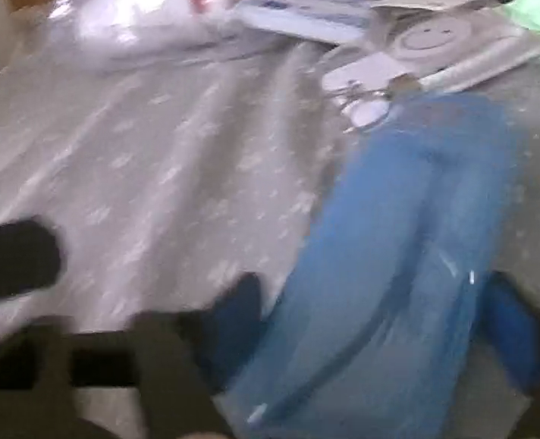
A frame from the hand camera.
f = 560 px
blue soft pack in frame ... yes
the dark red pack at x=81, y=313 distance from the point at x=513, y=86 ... dark red pack not found
